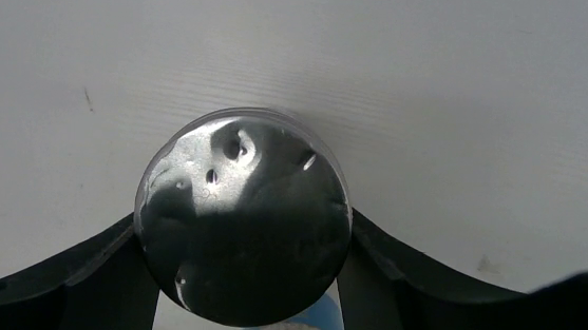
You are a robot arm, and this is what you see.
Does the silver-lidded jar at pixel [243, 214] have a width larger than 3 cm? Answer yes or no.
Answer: Yes
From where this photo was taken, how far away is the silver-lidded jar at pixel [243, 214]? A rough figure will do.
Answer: 10 cm
